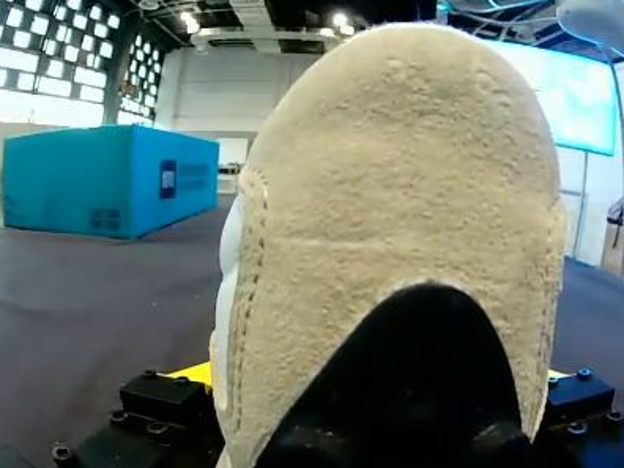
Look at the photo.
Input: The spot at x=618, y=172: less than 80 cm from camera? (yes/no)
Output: No.
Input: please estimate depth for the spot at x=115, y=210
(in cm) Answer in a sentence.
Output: The depth is 36.0 cm.
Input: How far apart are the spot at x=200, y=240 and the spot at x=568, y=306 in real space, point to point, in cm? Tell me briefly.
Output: Somewhere around 40.9 cm.
